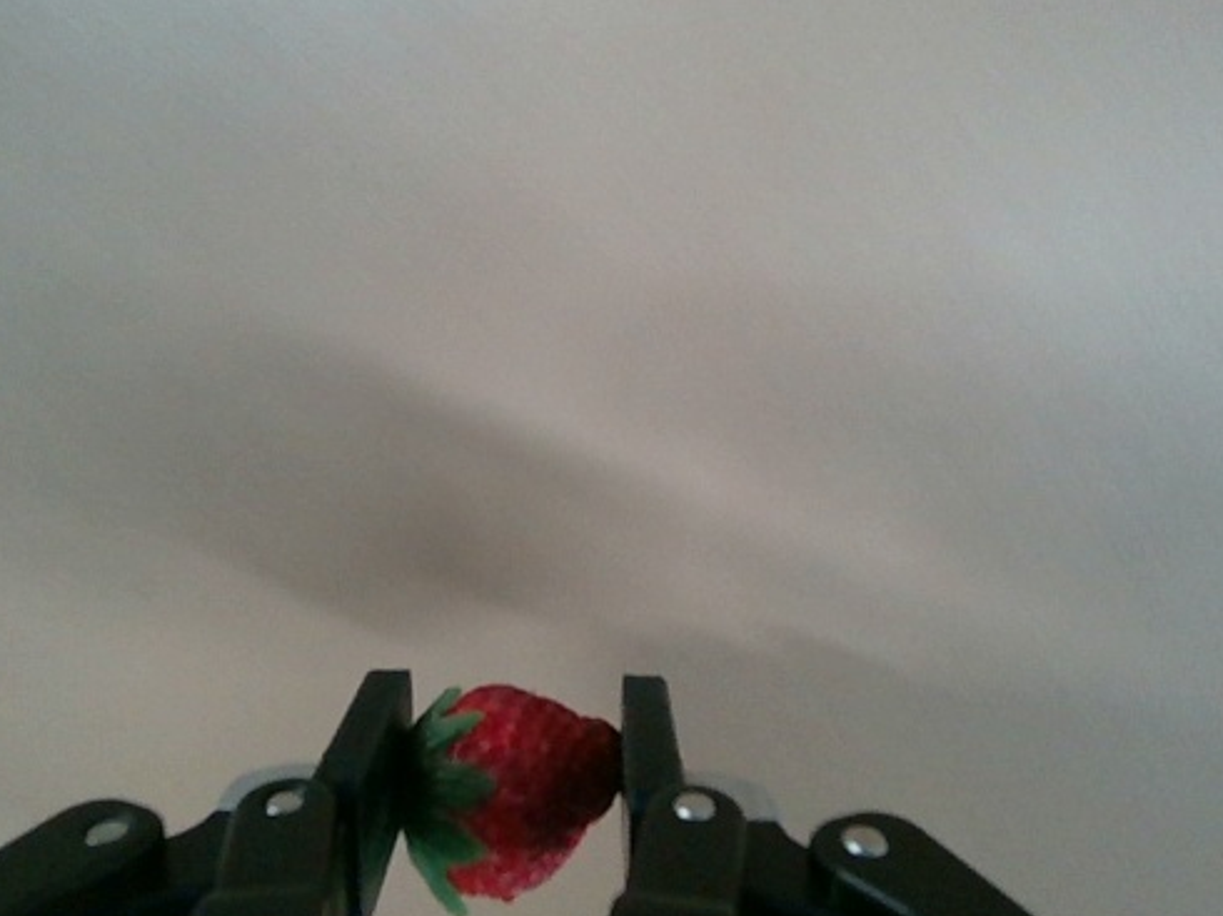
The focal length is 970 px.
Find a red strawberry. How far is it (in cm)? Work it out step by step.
Position in the image: (537, 784)
Opposite edges: (422, 876), (562, 704)
Size in the image = √((562 − 422)² + (876 − 704)²) = 222 px
Actual size ≈ 3.2 cm
Depth = focal length × actual size / size in the image = 970 × 3.2 / 222 = 14.0 cm
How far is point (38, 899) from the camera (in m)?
0.098
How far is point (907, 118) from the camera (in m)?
0.179
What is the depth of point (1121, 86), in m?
0.174
